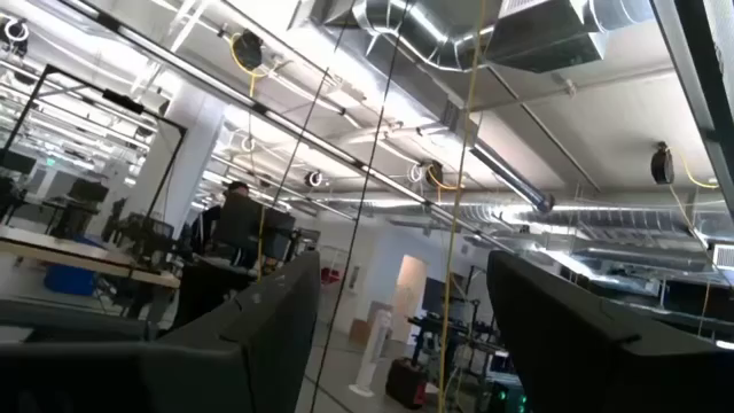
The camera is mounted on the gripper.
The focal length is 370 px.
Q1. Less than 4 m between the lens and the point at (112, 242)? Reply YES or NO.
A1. YES.

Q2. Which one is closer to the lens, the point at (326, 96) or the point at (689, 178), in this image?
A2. The point at (689, 178).

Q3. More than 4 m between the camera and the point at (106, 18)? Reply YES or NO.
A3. NO.

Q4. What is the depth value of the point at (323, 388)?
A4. About 3.74 m.

